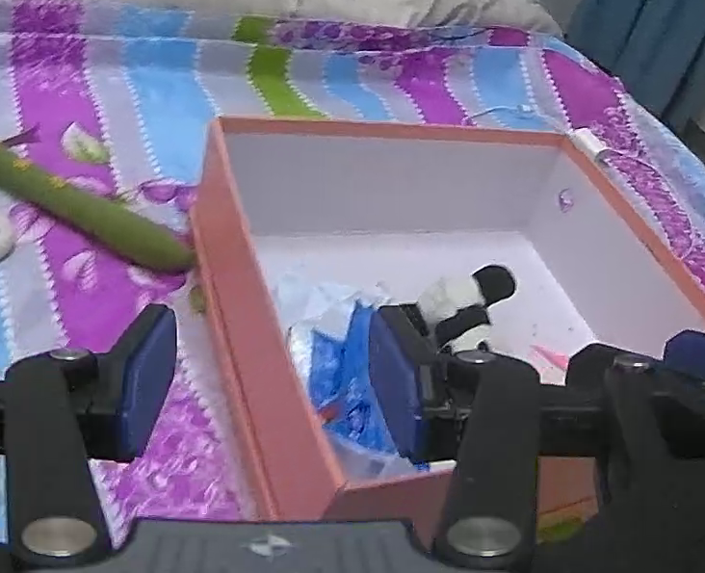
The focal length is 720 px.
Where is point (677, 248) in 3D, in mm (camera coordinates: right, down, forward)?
(366, -30, 755)

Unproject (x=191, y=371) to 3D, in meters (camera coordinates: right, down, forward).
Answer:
(-0.108, 0.059, 0.480)

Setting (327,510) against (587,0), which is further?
(587,0)

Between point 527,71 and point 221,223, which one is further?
point 527,71

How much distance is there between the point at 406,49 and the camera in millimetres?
900

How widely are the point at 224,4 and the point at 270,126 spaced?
320mm

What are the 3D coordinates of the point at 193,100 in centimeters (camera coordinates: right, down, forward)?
(-16.0, -18.6, 69.9)

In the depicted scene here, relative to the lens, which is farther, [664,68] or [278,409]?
[664,68]

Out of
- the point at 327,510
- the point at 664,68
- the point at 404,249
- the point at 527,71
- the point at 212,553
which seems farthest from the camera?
the point at 664,68

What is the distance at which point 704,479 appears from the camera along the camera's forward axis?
0.229 ft

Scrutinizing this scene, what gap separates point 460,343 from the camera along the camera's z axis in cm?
50.3

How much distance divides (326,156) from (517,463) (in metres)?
0.50

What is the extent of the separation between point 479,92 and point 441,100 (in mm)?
70

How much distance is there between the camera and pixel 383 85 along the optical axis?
83.7 centimetres

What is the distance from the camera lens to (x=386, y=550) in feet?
0.20

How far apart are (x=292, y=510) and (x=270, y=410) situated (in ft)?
0.19

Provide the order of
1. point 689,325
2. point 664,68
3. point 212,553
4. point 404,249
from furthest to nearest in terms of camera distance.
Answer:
1. point 664,68
2. point 404,249
3. point 689,325
4. point 212,553

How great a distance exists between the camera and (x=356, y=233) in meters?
0.64

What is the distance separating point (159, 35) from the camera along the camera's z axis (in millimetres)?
735

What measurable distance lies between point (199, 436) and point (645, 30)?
2.34 meters

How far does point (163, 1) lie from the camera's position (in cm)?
72.6

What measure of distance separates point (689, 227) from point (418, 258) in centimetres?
37.6

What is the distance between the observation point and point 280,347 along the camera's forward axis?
37.1 centimetres
